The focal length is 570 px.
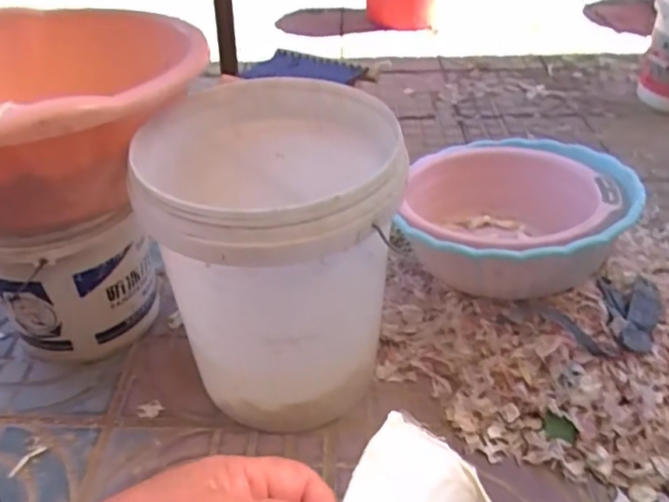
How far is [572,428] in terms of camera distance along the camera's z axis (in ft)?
2.360

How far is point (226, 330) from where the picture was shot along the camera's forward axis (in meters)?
0.669

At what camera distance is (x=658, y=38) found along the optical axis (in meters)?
1.328

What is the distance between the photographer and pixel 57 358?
0.895 metres

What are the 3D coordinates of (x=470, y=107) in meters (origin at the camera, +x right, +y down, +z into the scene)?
(0.343, -0.366, 1.461)

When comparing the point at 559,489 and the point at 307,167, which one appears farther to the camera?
the point at 307,167

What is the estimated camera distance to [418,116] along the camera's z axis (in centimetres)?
146.0

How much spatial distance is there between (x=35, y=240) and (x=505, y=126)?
3.559ft

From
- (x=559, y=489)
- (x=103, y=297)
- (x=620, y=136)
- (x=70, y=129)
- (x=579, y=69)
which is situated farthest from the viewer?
(x=579, y=69)

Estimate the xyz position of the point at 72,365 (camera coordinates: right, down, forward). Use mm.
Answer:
(-422, 183, 890)

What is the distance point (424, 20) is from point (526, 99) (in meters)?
0.518

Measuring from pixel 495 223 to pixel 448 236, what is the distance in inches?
8.37

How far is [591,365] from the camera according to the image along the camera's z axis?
744mm

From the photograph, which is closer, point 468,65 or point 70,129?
point 70,129

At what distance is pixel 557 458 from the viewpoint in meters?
0.707

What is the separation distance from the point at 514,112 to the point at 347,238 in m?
1.043

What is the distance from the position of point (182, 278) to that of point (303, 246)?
0.194m

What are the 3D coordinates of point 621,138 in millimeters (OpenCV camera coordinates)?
(640, -251, 1301)

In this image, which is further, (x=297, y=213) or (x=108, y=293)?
(x=108, y=293)

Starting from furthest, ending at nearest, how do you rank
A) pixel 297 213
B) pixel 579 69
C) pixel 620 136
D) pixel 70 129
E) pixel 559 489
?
pixel 579 69, pixel 620 136, pixel 559 489, pixel 70 129, pixel 297 213

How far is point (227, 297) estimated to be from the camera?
59.9 cm

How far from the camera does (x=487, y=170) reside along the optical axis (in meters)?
0.940

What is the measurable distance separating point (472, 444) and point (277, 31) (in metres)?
1.903
